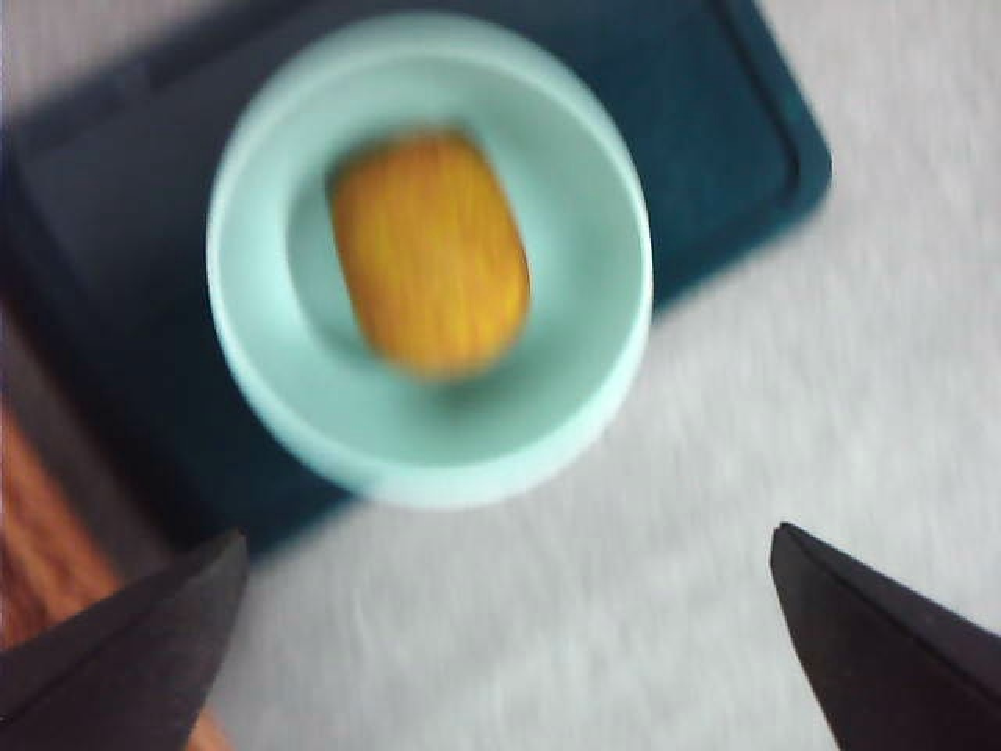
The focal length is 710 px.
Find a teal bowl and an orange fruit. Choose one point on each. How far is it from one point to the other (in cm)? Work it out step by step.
Teal bowl: pixel (602, 205), depth ≈ 21.7 cm
Orange fruit: pixel (430, 252), depth ≈ 20.7 cm
Gap across the image ≈ 5.4 cm
Depth gap = 21.7 - 20.7 = 1.0 cm
Total distance = √(gap across the image² + depth gap²) = √(5.4² + 1.0²) = 5.5 cm
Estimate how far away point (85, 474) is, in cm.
23.6
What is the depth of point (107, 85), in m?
0.239
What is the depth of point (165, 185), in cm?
24.3
